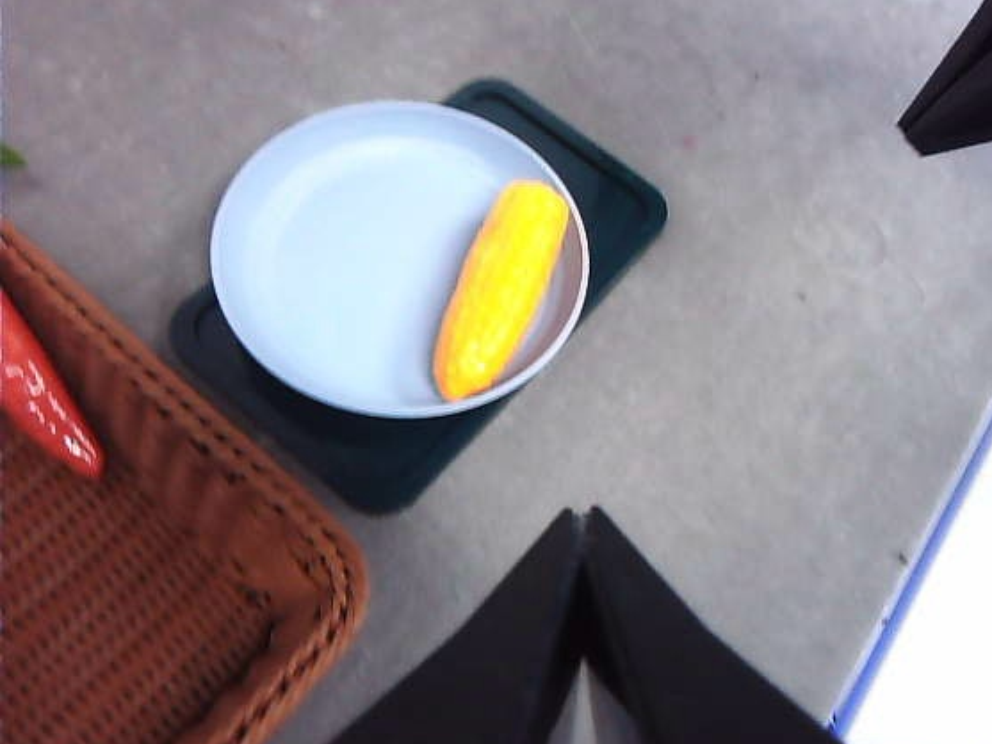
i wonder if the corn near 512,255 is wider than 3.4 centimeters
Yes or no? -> yes
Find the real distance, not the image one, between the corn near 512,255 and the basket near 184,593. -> 23.0 centimeters
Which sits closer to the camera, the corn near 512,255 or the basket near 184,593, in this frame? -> the basket
